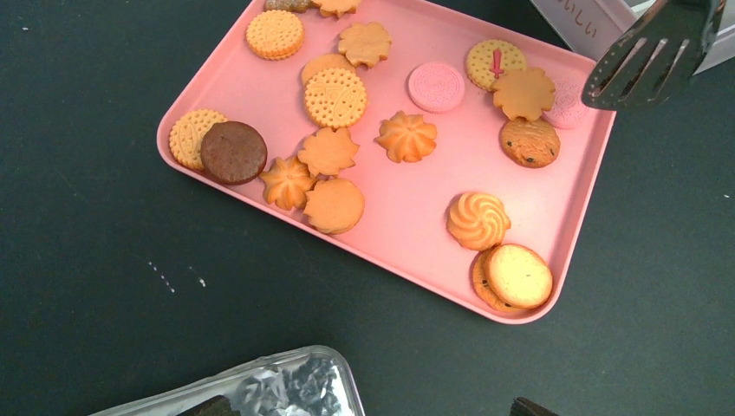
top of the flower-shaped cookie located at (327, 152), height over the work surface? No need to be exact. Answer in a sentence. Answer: It reaches 2 cm.
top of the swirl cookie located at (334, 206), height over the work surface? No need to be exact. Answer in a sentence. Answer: Its top is 2 cm up.
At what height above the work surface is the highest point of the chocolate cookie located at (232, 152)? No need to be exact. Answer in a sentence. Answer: Its top is 3 cm up.
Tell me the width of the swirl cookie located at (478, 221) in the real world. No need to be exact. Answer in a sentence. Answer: I'd estimate 4 cm.
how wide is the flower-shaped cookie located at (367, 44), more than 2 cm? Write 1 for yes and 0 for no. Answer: 1
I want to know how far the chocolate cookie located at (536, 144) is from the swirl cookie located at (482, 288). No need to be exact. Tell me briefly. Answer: About 11 cm apart.
